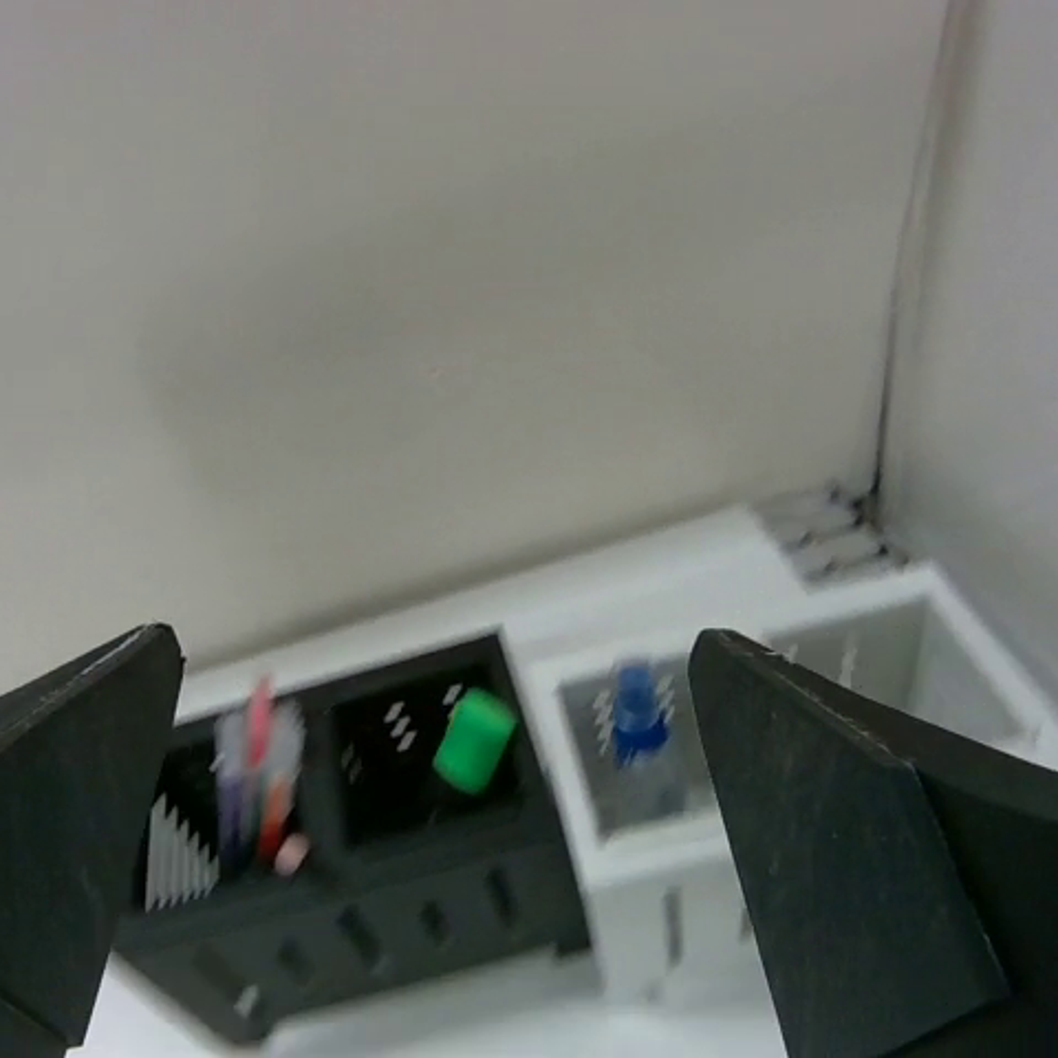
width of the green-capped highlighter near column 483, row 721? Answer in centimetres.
2.4 centimetres
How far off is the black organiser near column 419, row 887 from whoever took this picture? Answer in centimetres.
34.1 centimetres
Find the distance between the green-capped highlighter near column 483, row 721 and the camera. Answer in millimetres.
362 millimetres
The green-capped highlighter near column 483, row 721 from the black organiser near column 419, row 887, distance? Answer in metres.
0.069 metres
